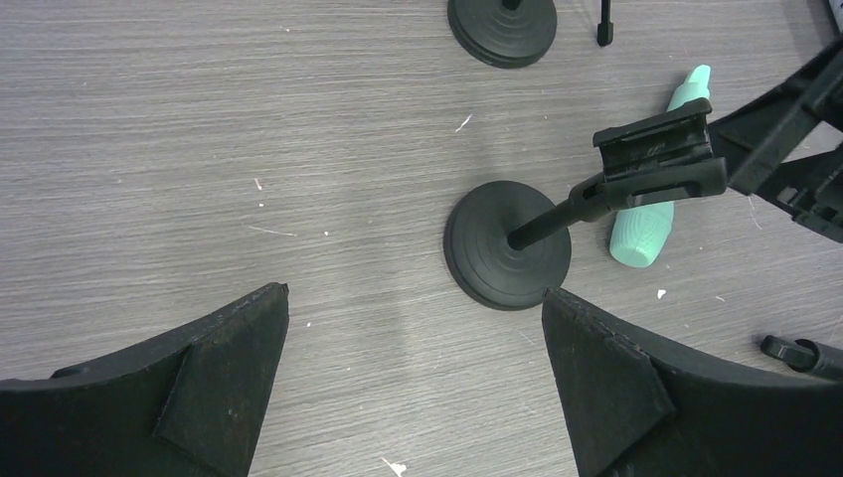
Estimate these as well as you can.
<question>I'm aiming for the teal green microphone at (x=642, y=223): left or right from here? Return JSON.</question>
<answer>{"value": "right"}</answer>
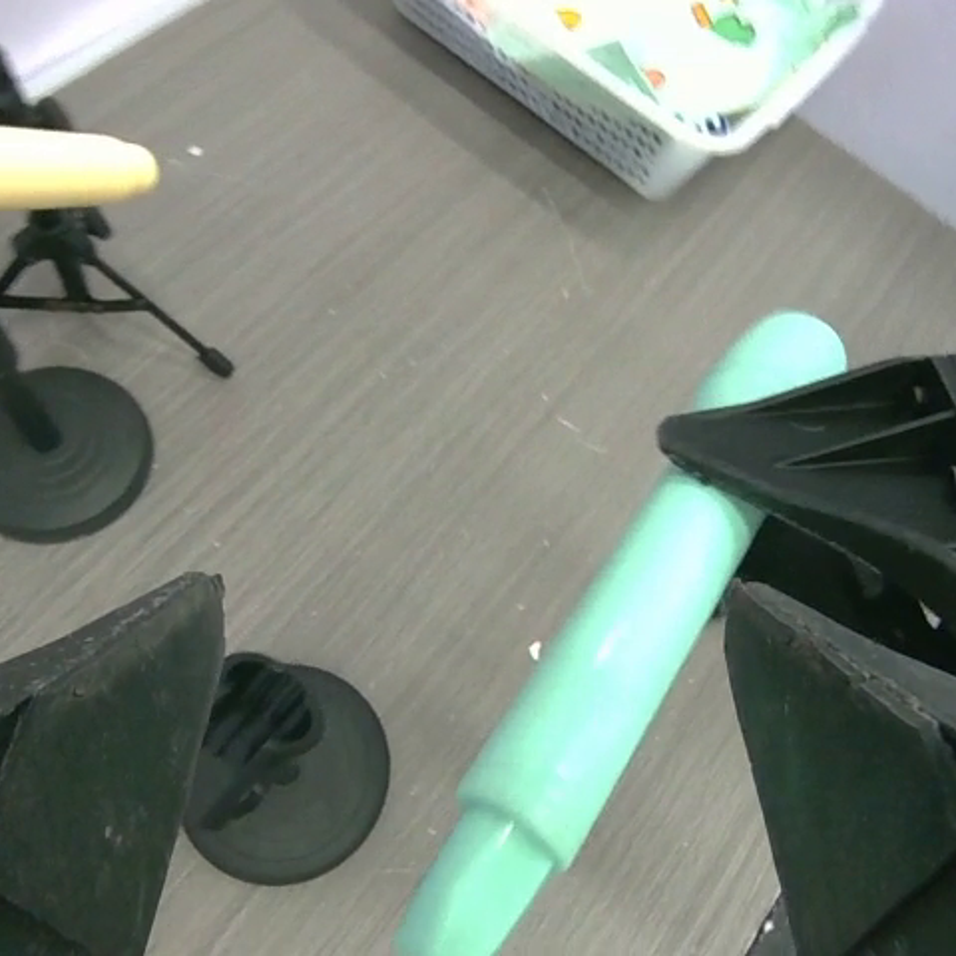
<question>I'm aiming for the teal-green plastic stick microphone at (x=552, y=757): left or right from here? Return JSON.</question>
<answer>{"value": "right"}</answer>
